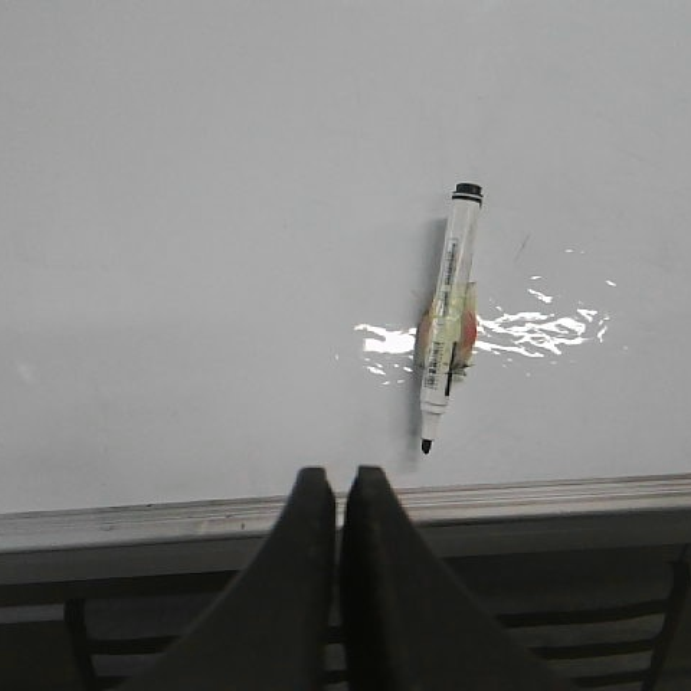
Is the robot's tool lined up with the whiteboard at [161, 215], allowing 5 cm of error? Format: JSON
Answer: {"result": false}
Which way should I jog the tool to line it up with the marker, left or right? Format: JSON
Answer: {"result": "right"}
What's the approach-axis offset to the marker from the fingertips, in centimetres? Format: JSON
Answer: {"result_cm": 23.2}
